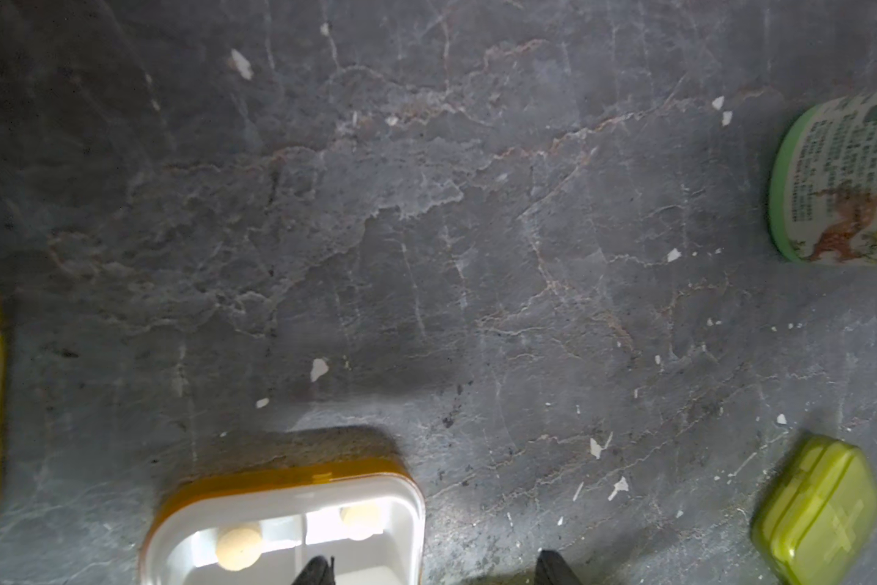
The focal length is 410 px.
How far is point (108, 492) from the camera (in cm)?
9.6
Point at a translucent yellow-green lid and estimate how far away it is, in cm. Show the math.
Position in the image: (819, 513)
Opposite edges: (782, 574), (861, 452)
Size in the image = sqrt((861 - 782)^2 + (574 - 452)^2) = 145 px
Actual size: about 7.0 cm
Depth = focal length * actual size / size in the image = 410 * 7.0 / 145 = 19.8 cm
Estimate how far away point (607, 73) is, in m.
0.128
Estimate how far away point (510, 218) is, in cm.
12.5
